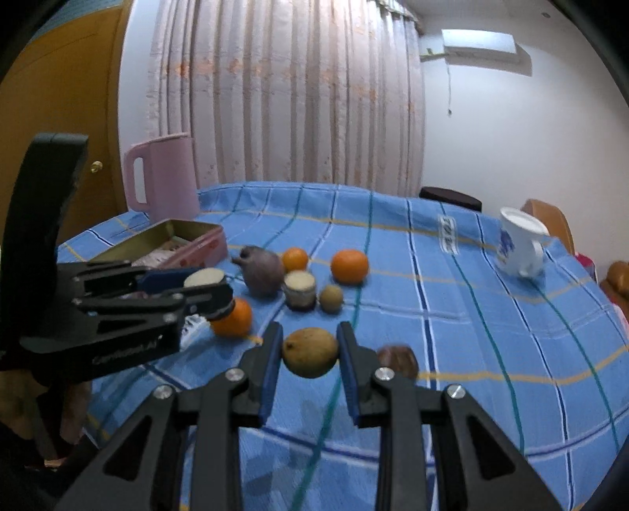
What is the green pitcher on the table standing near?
The pitcher is pink, not green; it's near a tray.
What is the distance between the camera and the round yellow-brown fruit near (311, 353)? Report lengths in centimetres. Digits only.
10.0
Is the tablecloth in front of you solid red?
No, it's mostly blue.
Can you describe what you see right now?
A black gripper reaches over a table with a blue plaid cloth holding assorted fruits, a pink pitcher, a tray and a white mug, with curtains and an air conditioner behind.
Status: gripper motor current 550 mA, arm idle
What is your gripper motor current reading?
550 mA
